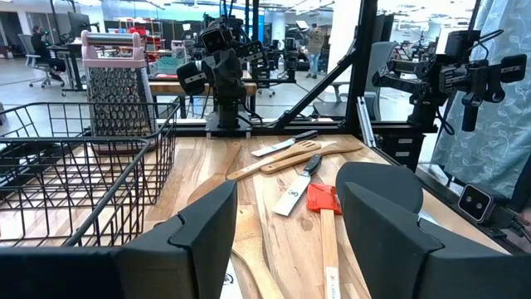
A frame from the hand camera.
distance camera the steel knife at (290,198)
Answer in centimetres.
45.3 cm

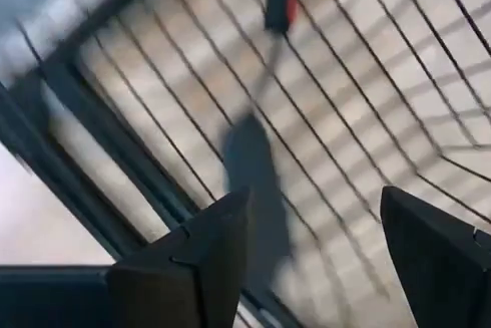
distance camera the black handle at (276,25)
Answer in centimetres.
26.6 cm

